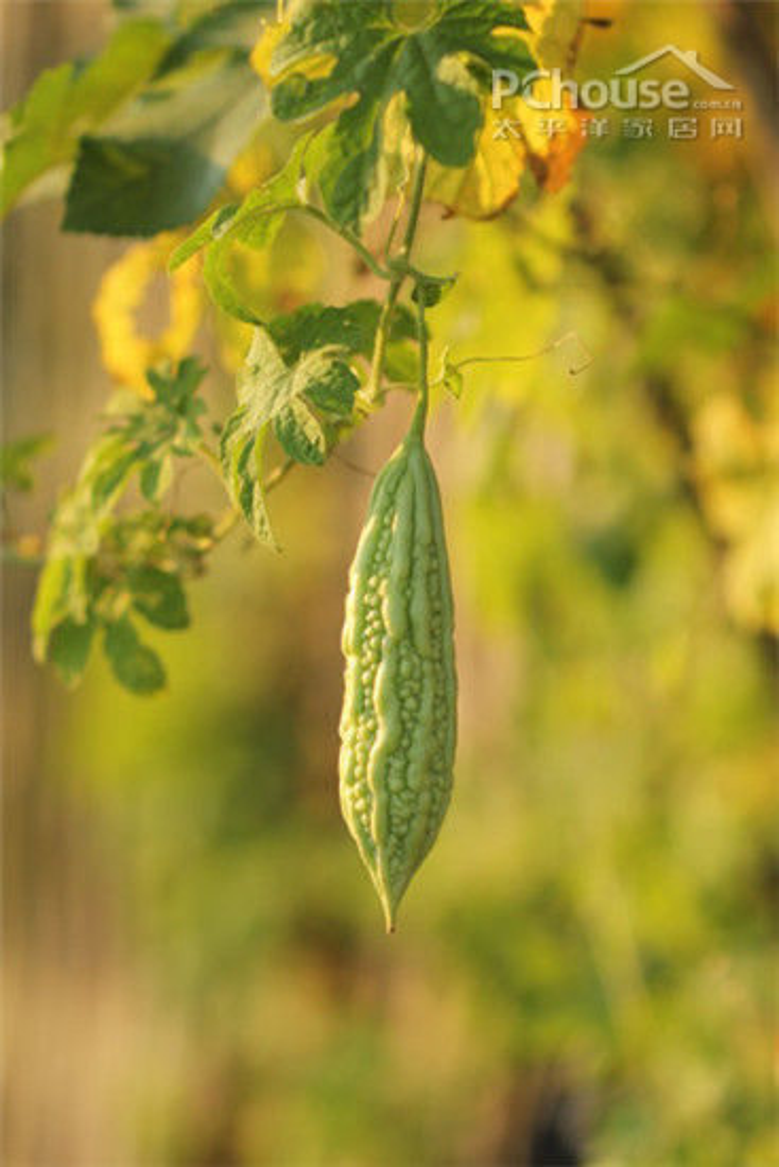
range to the spot at pixel x=253, y=395:
0.721 meters
3D distance between the bitter melon located at x=400, y=675 and the vine stem located at x=397, y=279:
0.140 meters
the green leaf located at x=245, y=232 camera distance:
0.736 meters
viewer distance to the bitter melon:
0.689 meters
farther from lens, the vine stem located at x=397, y=279 or the spot at pixel x=111, y=160:
The spot at pixel x=111, y=160
the spot at pixel x=429, y=537 camera range:
0.692 meters
